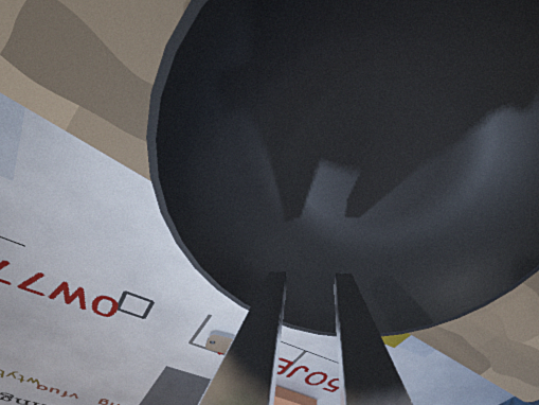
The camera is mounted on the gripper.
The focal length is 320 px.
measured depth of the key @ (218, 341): 9in
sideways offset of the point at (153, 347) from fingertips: 5in to the left
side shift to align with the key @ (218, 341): 3in to the left
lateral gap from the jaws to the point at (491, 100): 3in to the right
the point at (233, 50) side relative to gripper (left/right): left
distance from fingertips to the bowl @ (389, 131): 3in
